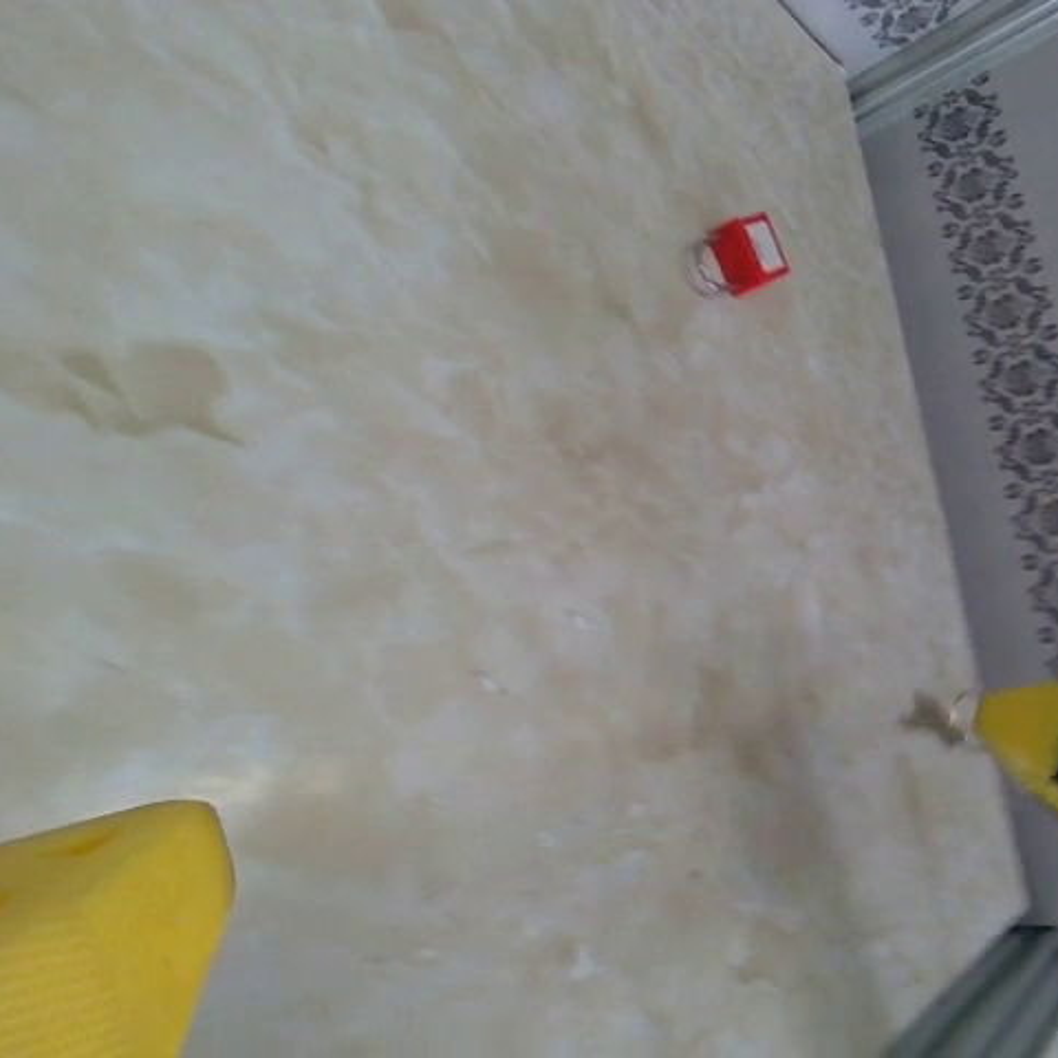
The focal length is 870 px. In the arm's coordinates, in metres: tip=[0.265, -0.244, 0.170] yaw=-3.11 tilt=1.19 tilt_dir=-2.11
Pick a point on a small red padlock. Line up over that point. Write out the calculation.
Small red padlock: at (748, 254)
Where the gripper would land: (61, 890)
Gap right in the picture ≈ 0.240 m
Gap up in the picture ≈ 0.334 m
Picture right, in the arm's axes = (cos(yaw), sin(yaw)) = (cos(-3.11), sin(-3.11)) = (-1.000, -0.032)
Picture up, in the arm's axes = (-sin(yaw), cos(yaw)) = (0.032, -1.000)
Move = gap right × picture right + gap up × picture up = 0.240 × (-1.000, -0.032) + 0.334 × (0.032, -1.000) = (-0.229, -0.342) m
Goal = tip + move = (0.265, -0.244) + (-0.229, -0.342) = (0.036, -0.586) m
Distance to move = √((-0.229)² + (-0.342)²) = 0.412 m
Lined up already (within 0.02 m)? 0.412 ≥ 0.02, so no
